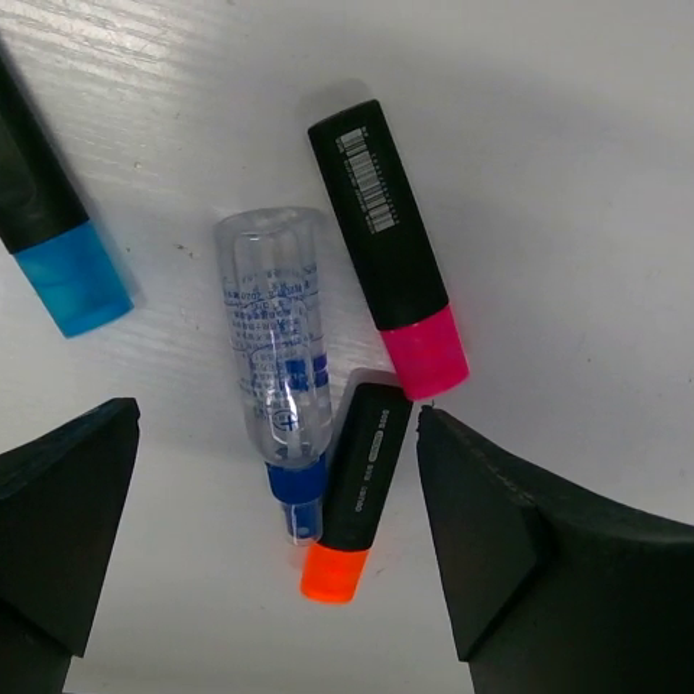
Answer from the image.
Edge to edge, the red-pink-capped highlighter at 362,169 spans 2.5 centimetres.
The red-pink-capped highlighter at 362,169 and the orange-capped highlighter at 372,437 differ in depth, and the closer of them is the red-pink-capped highlighter.
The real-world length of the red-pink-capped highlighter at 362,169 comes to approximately 10.4 centimetres.
